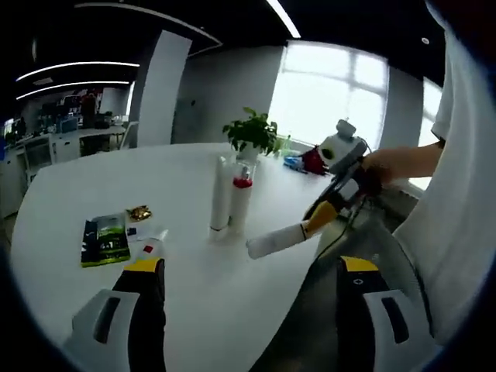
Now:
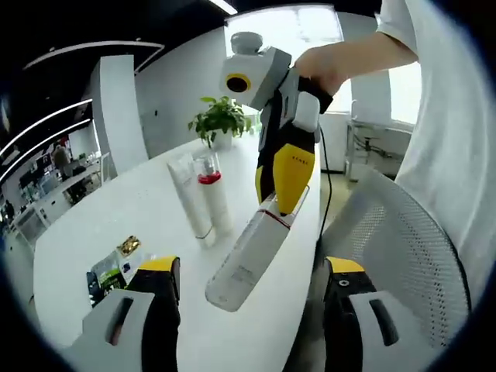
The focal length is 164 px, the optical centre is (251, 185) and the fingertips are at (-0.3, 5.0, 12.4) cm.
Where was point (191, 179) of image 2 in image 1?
[229, 177]
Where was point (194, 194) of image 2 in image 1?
[225, 192]
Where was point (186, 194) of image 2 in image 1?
[222, 188]
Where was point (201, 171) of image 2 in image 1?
[238, 174]
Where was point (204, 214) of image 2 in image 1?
[226, 211]
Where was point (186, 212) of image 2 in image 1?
[213, 204]
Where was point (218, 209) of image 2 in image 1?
[238, 212]
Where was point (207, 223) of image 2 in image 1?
[225, 220]
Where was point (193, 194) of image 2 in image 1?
[224, 192]
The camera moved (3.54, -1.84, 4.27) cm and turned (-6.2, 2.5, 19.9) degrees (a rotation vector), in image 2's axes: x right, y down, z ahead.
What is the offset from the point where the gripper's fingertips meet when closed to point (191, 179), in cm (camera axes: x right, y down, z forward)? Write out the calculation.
Same point in image 1: (229, 177)
Lens distortion: too large to triangulate
Depth by eye ≈ 25.0 cm
Right of the camera ≈ -9.7 cm
Down from the camera ≈ -1.0 cm
Offset = (right, down, depth) − fingertips = (-9.7, -1.0, 25.0) − (-0.3, 5.0, 12.4) = (-9.4, -6.0, 12.6) cm
Between the fingers? no
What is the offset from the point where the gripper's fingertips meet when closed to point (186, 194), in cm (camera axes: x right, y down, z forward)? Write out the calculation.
Same point in image 1: (222, 188)
Lens distortion: too large to triangulate
Depth by eye ≈ 23.8 cm
Right of the camera ≈ -10.0 cm
Down from the camera ≈ 1.3 cm
Offset = (right, down, depth) − fingertips = (-10.0, 1.3, 23.8) − (-0.3, 5.0, 12.4) = (-9.7, -3.7, 11.4) cm
Between the fingers? no
